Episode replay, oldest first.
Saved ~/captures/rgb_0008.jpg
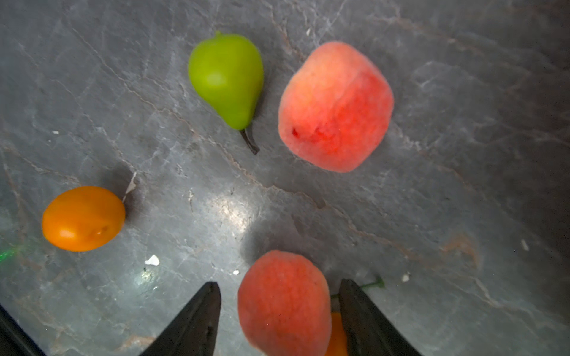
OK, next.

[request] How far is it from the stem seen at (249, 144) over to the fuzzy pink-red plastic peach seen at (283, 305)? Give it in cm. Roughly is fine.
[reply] I get 7 centimetres.
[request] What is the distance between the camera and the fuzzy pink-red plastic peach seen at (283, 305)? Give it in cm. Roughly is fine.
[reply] Its depth is about 8 centimetres.
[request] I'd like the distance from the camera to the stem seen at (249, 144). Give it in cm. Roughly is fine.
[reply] I'd say 10 centimetres.
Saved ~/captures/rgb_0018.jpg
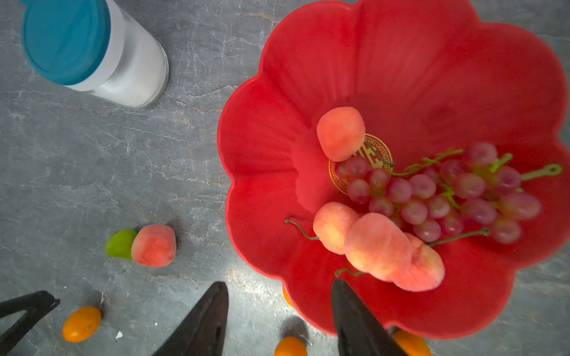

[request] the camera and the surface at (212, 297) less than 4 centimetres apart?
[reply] no
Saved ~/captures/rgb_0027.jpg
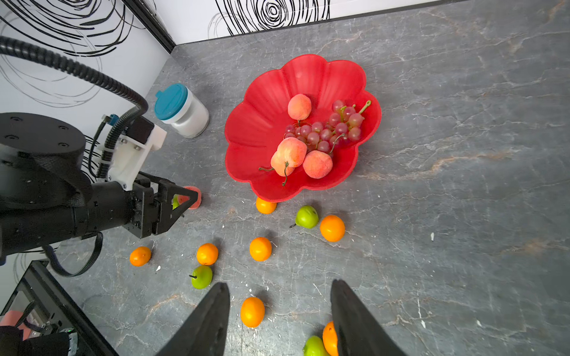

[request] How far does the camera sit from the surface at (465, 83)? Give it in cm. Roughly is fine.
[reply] Roughly 29 centimetres from the viewpoint.
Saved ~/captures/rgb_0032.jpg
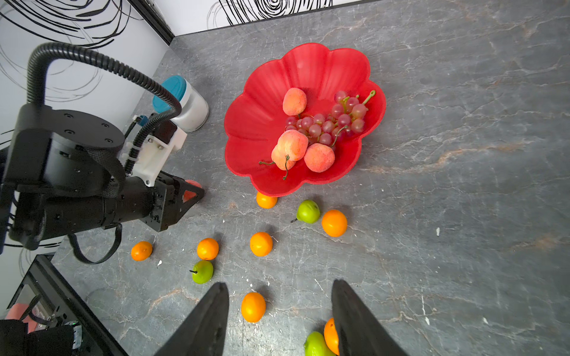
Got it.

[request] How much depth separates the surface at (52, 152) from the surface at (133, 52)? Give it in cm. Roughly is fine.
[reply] Around 47 centimetres deeper.
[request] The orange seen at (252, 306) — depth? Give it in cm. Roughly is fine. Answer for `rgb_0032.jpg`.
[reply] That's 25 centimetres.
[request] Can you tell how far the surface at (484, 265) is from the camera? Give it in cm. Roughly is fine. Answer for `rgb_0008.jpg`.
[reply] About 10 centimetres from the camera.
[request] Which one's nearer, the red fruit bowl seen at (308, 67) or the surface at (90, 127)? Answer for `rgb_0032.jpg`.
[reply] The surface at (90, 127) sits closer.
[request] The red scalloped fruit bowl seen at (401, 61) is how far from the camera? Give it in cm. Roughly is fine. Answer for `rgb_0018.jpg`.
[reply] The camera is 17 centimetres from the red scalloped fruit bowl seen at (401, 61).
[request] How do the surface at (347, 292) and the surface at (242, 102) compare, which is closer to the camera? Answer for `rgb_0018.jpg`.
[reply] The surface at (347, 292) is closest.
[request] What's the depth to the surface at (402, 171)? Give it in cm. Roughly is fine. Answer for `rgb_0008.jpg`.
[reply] The depth is 10 centimetres.
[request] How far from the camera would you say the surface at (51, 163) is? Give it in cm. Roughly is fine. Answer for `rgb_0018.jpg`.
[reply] The surface at (51, 163) sits about 27 centimetres away.
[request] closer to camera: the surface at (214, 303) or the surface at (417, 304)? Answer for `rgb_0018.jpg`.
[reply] Pretty sure it's the surface at (214, 303).
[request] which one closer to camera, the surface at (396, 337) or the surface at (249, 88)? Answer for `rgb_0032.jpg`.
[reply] That's the surface at (396, 337).
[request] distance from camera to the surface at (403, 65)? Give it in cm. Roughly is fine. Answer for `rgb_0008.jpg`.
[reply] Close to 9 centimetres.
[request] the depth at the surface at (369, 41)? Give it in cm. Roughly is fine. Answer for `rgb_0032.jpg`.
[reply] The surface at (369, 41) sits about 36 centimetres away.
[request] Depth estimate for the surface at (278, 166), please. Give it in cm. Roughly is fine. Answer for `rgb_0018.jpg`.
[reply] That's 20 centimetres.
